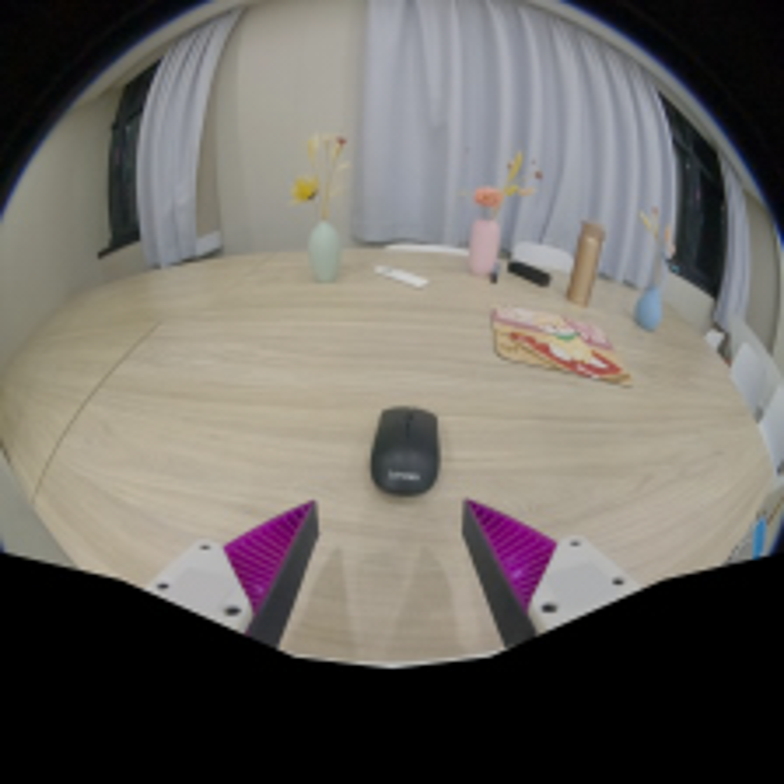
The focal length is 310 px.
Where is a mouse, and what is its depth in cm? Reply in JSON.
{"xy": [404, 460], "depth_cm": 24.2}
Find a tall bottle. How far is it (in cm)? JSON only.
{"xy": [593, 239], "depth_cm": 52.4}
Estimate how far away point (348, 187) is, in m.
1.079
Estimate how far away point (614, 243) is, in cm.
109.5
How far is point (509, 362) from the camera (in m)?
0.420
